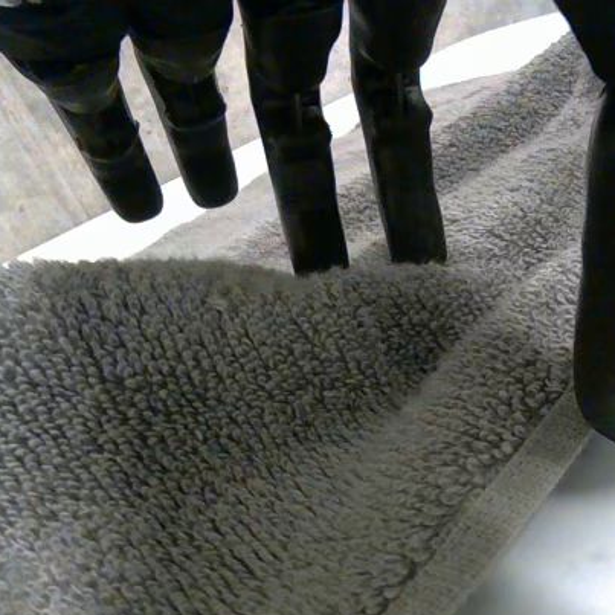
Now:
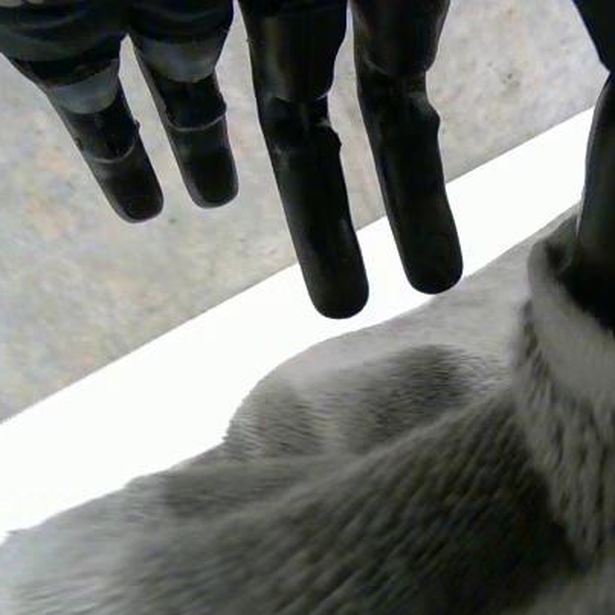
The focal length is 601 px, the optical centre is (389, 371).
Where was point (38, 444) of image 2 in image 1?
out of view
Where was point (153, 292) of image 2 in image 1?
out of view
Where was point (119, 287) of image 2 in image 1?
out of view
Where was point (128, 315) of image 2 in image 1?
out of view
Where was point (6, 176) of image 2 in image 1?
out of view
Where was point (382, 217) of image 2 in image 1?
[85, 222]
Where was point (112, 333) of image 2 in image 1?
out of view
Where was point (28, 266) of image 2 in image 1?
out of view
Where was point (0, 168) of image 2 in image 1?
out of view
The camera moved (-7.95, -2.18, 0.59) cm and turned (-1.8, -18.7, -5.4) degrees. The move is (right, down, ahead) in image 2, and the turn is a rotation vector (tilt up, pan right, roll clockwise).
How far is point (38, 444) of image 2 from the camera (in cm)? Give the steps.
Same point in image 1: out of view, so can't triangulate
Depth by eye ≈ 50.4 cm
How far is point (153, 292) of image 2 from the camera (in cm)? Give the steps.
Same point in image 1: out of view, so can't triangulate
Depth by eye ≈ 63.0 cm
